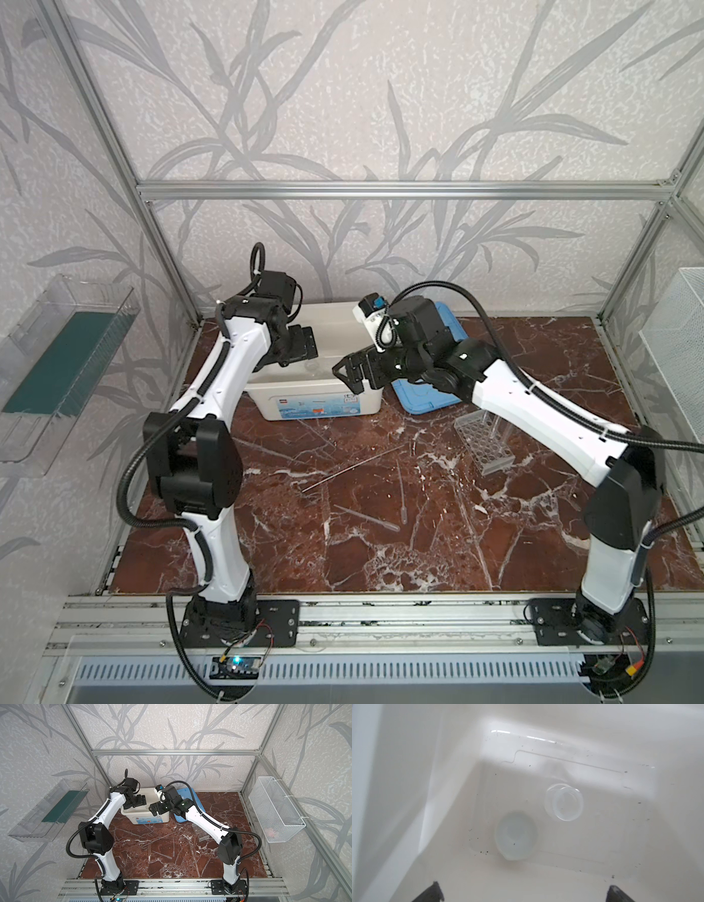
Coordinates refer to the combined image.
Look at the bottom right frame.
width of the small round white dish at (515, 839)? -> 66 millimetres
Checking: how far is the small round white dish at (515, 839) from my camera right now? -> 262 millimetres
